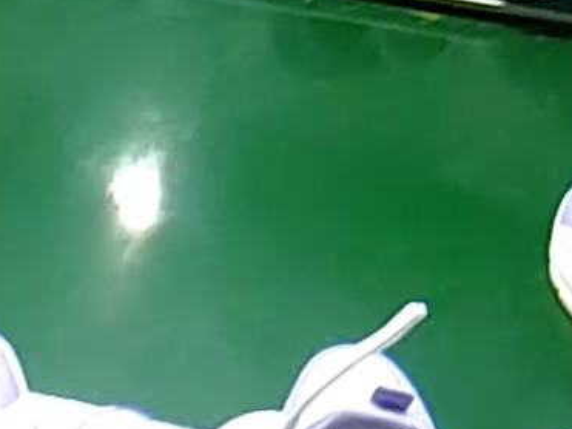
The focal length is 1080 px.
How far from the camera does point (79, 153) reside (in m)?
1.005

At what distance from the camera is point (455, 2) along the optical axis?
1.095 metres

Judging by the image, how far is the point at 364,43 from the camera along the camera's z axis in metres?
1.095

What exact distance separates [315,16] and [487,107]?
20.7 centimetres

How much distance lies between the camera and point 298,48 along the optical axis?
1093 mm

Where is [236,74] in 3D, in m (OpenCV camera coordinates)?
(-0.049, -0.140, 1.080)

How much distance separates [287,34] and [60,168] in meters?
0.273

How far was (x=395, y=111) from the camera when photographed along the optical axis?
1.067 meters

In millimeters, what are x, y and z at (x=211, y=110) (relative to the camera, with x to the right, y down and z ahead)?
(-72, -103, 1065)

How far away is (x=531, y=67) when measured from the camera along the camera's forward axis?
1.042 meters

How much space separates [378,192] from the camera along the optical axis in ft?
3.417

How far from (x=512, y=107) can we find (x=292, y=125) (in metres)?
0.216

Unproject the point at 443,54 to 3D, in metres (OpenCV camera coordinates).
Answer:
(0.158, -0.160, 1.073)

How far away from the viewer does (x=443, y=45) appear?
1.077 meters

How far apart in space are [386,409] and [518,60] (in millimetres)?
654

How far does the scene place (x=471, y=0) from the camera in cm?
109.1
